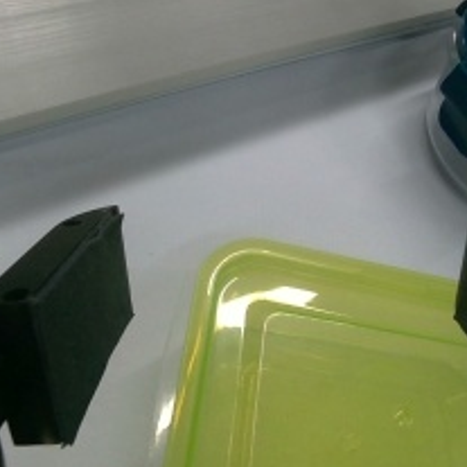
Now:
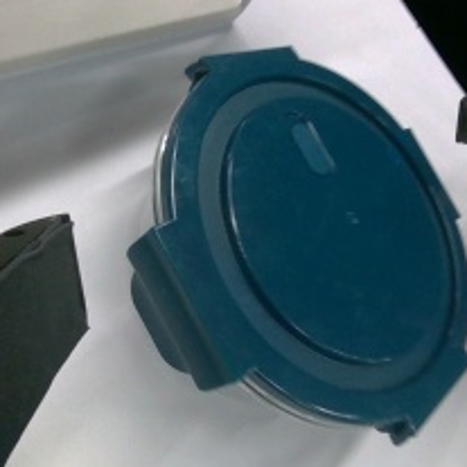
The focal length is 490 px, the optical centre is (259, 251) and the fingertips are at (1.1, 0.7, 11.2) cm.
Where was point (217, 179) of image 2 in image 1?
out of view
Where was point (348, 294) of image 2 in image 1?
out of view
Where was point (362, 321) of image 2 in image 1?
out of view
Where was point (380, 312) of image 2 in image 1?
out of view
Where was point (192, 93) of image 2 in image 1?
[466, 12]
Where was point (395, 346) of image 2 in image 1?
out of view
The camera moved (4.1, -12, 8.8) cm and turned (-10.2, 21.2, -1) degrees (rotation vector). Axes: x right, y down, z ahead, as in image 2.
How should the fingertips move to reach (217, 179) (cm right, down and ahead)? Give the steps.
Same point in image 1: out of view, so can't triangulate
Estimated depth: about 15.8 cm
Right of the camera = (x - centre x) * depth / focal length = (217 - 259) * 15.8 / 490 = -1.4 cm
Down from the camera = (y - centre y) * depth / focal length = (179 - 251) * 15.8 / 490 = -2.3 cm
Offset = (right, down, depth) - fingertips = (-1.4, -2.3, 15.8) - (1.1, 0.7, 11.2) = (-2.5, -3.0, 4.6) cm
Between the fingers? no
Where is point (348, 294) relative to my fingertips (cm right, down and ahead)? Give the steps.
Same point in image 1: out of view, so can't triangulate
Estimated depth: about 16.9 cm
Right of the camera = (x - centre x) * depth / focal length = (348 - 259) * 16.9 / 490 = 3.1 cm
Down from the camera = (y - centre y) * depth / focal length = (294 - 251) * 16.9 / 490 = 1.5 cm
Offset = (right, down, depth) - fingertips = (3.1, 1.5, 16.9) - (1.1, 0.7, 11.2) = (2.0, 0.8, 5.7) cm
Between the fingers? no
